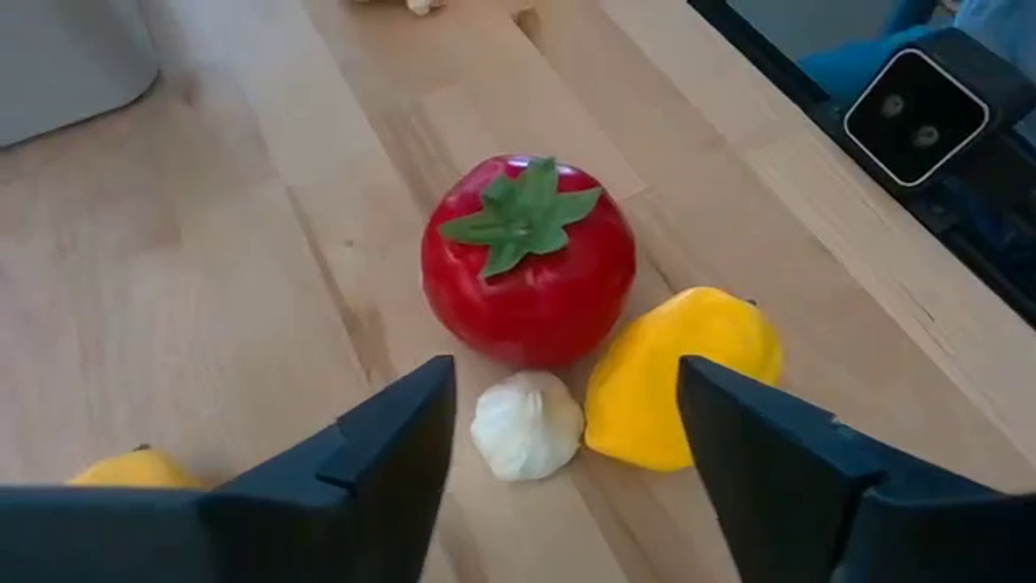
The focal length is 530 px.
<question>Ignoring the half of the frame that the yellow fruit at x=706, y=324 is missing from, which half remains to look at, left or right?</question>
<answer>right</answer>
<question>Two claims: the garlic bulb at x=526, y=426 is to the left of the yellow fruit at x=706, y=324, or the garlic bulb is to the right of the yellow fruit at x=706, y=324, from the camera's view. Which direction appears in the true claim: right or left?</question>
<answer>left</answer>
<question>Cropping away the lower part of the picture bit by bit, which of the garlic bulb or the tomato at x=526, y=243 is the last to remain?</question>
<answer>the tomato</answer>
